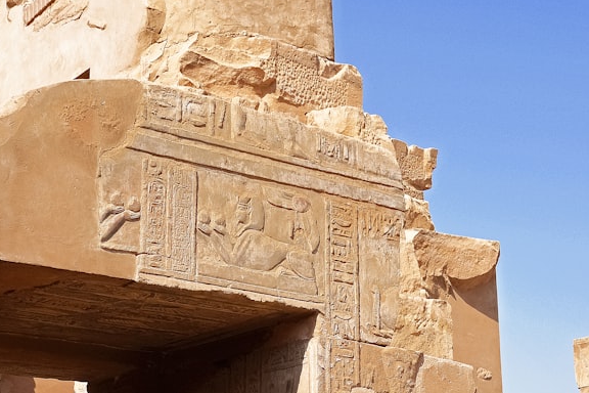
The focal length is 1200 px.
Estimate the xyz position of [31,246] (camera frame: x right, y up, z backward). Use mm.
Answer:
(-941, -177, -4265)

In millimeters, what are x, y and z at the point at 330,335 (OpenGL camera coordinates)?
(152, -581, -5008)

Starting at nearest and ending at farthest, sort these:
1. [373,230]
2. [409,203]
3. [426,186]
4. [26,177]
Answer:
[26,177] < [373,230] < [409,203] < [426,186]

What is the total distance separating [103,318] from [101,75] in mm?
1101

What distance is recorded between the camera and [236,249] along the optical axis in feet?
15.7

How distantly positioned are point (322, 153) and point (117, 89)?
100 cm

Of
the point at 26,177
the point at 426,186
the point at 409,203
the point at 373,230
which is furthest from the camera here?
the point at 426,186

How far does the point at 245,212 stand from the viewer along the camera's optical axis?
486 cm

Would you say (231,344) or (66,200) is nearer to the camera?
(66,200)

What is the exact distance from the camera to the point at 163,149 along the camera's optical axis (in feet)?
15.4

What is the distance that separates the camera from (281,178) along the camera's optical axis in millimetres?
5019

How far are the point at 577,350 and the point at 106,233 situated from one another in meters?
6.84

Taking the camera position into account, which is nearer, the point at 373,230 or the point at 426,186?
the point at 373,230

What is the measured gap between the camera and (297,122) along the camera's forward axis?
17.0 feet

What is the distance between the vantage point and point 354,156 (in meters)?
5.33

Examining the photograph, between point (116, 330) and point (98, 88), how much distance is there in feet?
4.46

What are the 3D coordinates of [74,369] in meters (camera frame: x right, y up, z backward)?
(-1.16, -0.92, -6.29)

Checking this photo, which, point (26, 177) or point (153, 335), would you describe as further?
point (153, 335)

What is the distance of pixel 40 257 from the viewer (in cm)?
427

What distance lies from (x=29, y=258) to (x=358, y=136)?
180cm

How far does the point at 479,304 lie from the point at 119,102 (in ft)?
13.4

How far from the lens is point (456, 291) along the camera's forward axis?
25.7 ft

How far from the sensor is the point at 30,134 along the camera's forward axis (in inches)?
173
